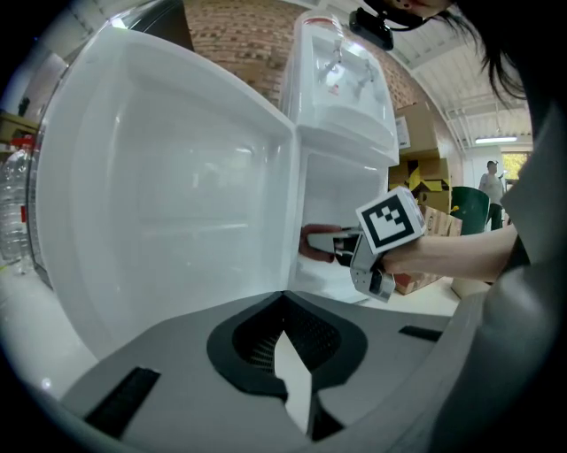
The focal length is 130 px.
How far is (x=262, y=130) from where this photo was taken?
0.179 meters

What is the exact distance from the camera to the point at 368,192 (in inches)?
14.34

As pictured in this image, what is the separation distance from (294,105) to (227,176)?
0.199 m

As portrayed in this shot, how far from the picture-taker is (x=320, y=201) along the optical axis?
0.464m

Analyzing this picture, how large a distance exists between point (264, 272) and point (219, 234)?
0.114 m

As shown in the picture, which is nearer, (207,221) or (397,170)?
(207,221)

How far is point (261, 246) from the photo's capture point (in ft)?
0.754

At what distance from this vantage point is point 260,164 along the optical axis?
203mm

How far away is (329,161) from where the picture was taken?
0.944 ft

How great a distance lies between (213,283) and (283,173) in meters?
0.201

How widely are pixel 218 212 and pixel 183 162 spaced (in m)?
0.073

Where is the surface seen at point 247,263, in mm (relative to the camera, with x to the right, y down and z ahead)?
(-61, 62, 213)

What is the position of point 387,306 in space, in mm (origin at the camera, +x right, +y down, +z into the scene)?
(322, 252, 317)

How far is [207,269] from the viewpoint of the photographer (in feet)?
0.515

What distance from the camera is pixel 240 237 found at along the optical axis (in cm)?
19.6

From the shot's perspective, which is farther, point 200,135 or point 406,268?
point 406,268

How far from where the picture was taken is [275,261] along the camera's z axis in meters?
0.236

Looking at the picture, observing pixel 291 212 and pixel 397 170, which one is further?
pixel 397 170

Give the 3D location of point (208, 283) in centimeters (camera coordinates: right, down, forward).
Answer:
(-10.3, 7.9, 15.9)

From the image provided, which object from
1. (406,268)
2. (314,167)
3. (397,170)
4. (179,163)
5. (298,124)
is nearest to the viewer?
(179,163)

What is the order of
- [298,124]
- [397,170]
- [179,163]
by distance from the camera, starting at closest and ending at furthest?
[179,163] < [298,124] < [397,170]

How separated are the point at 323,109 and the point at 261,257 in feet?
0.991

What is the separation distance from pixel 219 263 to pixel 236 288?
0.193 feet
